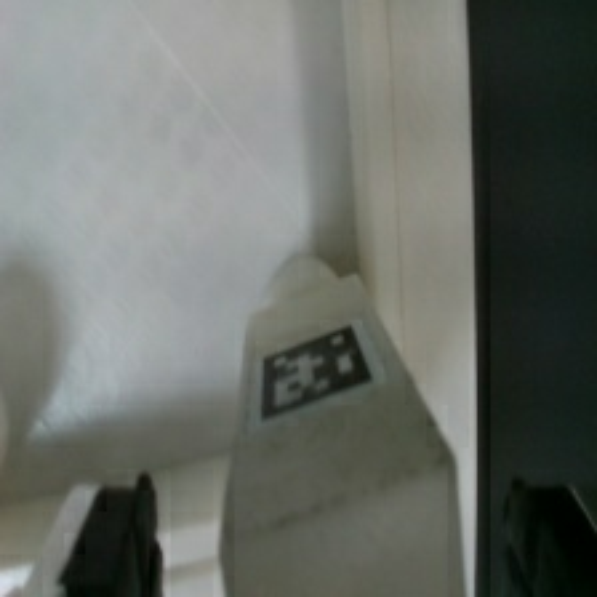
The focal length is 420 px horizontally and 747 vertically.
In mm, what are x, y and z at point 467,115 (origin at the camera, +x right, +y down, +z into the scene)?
(43, -26, 111)

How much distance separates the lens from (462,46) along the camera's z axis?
10.9 centimetres

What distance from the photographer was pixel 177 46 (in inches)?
5.06

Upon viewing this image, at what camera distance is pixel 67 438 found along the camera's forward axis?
14.0 centimetres

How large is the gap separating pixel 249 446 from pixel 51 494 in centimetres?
10.6

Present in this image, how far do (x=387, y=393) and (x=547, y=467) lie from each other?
0.391ft

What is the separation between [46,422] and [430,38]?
135 mm

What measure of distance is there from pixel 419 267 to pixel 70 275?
0.108 m

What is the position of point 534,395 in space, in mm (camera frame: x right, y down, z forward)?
(84, 21, 154)

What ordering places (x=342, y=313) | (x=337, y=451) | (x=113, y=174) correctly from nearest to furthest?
(x=337, y=451) < (x=342, y=313) < (x=113, y=174)

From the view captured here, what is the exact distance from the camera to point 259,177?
135mm

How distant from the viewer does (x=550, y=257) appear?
14.7 cm

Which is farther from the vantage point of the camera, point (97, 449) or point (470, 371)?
point (97, 449)

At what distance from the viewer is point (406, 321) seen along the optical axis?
118 millimetres

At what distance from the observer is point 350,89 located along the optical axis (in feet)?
0.429

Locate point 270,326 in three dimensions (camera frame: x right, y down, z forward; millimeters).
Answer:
(-8, 5, 107)

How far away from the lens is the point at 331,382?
79mm

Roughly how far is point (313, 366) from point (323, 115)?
0.063m

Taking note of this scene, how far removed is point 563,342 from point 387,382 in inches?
4.38

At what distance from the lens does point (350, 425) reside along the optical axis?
6.8 cm

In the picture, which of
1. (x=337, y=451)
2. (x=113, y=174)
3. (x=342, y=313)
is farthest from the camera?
(x=113, y=174)

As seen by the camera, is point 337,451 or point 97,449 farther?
point 97,449

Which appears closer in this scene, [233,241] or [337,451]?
[337,451]
